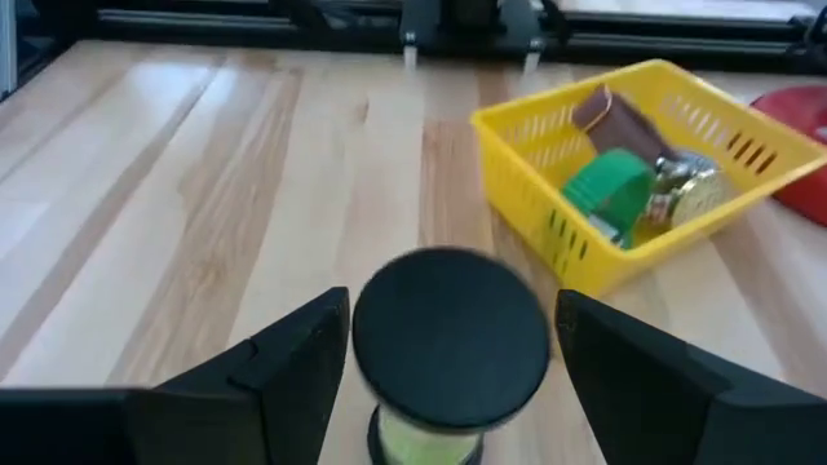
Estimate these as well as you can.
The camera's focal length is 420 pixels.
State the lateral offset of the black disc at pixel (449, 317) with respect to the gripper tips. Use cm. The left/right displacement of the black disc at pixel (449, 317) relative to the tool tip is 0.3cm to the left.
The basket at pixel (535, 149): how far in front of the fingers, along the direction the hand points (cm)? Counting only the direction the gripper points, the basket at pixel (535, 149) is ahead of the jaw tips by 16.8cm.
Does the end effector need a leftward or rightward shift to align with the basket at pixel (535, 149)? To line up with the basket at pixel (535, 149), the gripper must shift right.
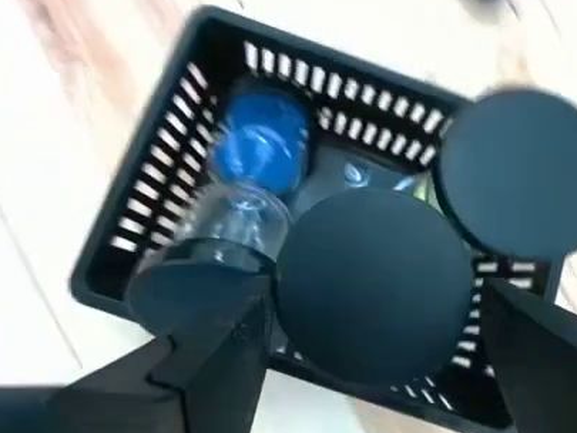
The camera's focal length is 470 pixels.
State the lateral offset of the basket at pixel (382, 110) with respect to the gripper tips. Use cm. The left/right displacement of the basket at pixel (382, 110) relative to the tool tip is 0.9cm to the right.
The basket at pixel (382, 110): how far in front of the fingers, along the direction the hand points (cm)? Counting only the direction the gripper points, the basket at pixel (382, 110) is ahead of the jaw tips by 9.3cm.
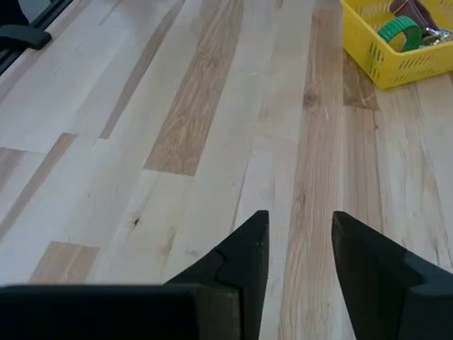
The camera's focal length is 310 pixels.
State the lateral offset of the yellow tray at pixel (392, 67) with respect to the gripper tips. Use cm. The left/right displacement of the yellow tray at pixel (392, 67) relative to the tool tip is 11.1cm to the right.
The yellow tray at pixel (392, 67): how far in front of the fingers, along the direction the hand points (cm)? Counting only the direction the gripper points, the yellow tray at pixel (392, 67) is ahead of the jaw tips by 23.3cm.
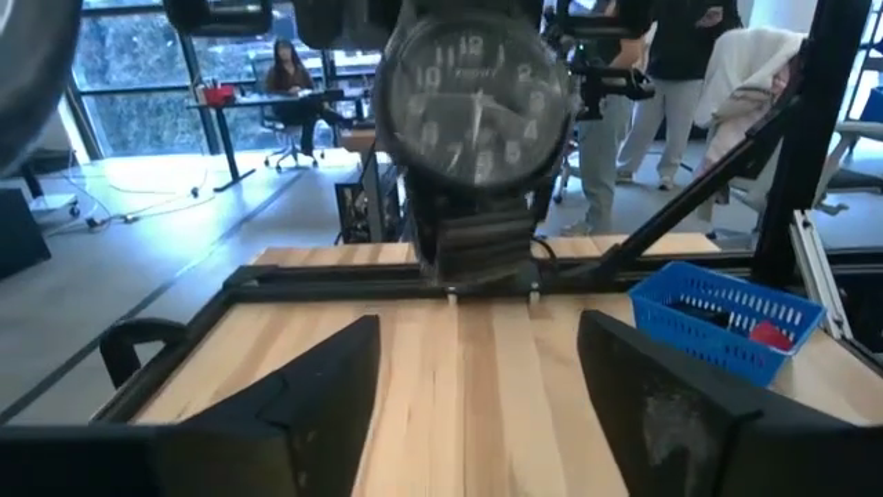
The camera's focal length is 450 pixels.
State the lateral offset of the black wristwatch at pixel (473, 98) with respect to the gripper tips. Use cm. The left/right displacement of the black wristwatch at pixel (473, 98) relative to the tool tip is 0.3cm to the left.
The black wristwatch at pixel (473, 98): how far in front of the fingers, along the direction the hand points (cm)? Counting only the direction the gripper points, the black wristwatch at pixel (473, 98) is ahead of the jaw tips by 1.9cm.
